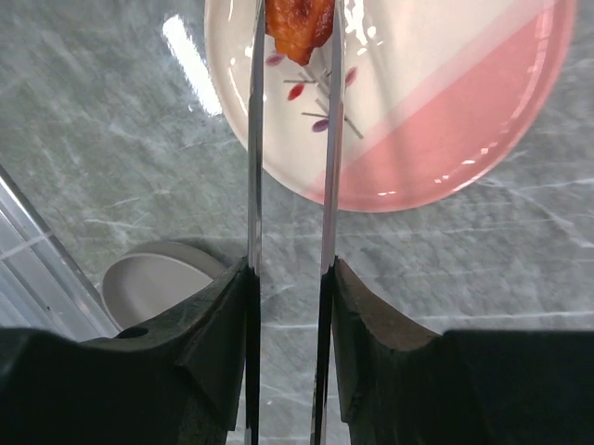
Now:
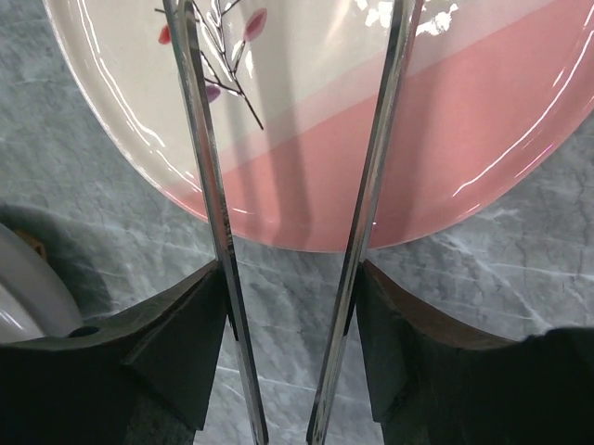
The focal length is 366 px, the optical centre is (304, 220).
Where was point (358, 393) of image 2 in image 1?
[450, 310]
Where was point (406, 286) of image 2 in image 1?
[467, 219]
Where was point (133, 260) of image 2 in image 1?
[271, 256]
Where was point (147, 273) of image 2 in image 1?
[283, 263]
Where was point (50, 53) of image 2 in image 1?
[204, 124]
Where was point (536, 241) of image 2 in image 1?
[542, 167]
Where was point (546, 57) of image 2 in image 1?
[521, 59]
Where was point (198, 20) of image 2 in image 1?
[313, 82]
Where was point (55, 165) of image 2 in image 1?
[208, 200]
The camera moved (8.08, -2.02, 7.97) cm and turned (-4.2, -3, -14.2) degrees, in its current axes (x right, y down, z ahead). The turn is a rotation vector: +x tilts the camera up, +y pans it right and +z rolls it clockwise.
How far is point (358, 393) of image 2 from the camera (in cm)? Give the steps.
Same point in image 1: (450, 310)
Lens distortion: small
Without the rotation = (450, 310) rotated by (4.2, 3, 14.2) degrees = (446, 319)
Parallax in x = 446 - 358 = 88 px
Pixels from centre = 446 - 304 = 142 px
Depth = (focal length * move right - pixels from centre * move ahead) / parallax = (366 * 8.08 - 142 * 7.97) / 88 = (2957.28 - 1131.74) / 88 = 1825.54 / 88 = 20.7 cm
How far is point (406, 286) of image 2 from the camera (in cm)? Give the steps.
Same point in image 1: (467, 219)
Lens distortion: small
Without the rotation = (467, 219) rotated by (4.2, 3, 14.2) degrees = (489, 235)
Parallax in x = 489 - 406 = 83 px
Pixels from centre = 489 - 304 = 185 px
Depth = (focal length * move right - pixels from centre * move ahead) / parallax = (366 * 8.08 - 185 * 7.97) / 83 = (2957.28 - 1474.45) / 83 = 1482.83 / 83 = 17.9 cm
